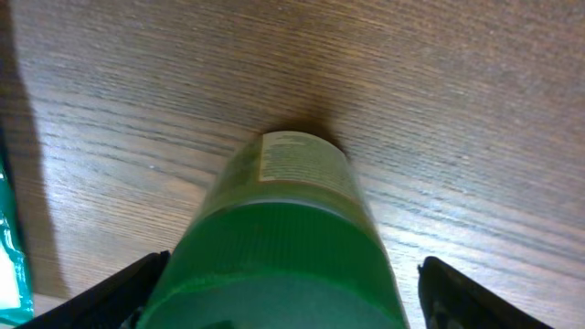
Q1. With a depth crop keeping only points farther than some threshold, which of the ribbed green lid at pixel 275,266 or the teal packet at pixel 15,278 could be kept while the other is removed?
A1. the teal packet

Q2. To shrink the gap between the teal packet at pixel 15,278 and the ribbed green lid at pixel 275,266, which way in the picture should the teal packet at pixel 15,278 be slid, right or left?
A2. right

Q3. Adding atmospheric haze in post, where far objects fade toward gray, which of the ribbed green lid at pixel 275,266 or the teal packet at pixel 15,278 would keep more of its original color?
A3. the ribbed green lid

Q4. If a tool must reach the teal packet at pixel 15,278 from the side facing the ribbed green lid at pixel 275,266, is that left or right, from the camera's view?
A4. right

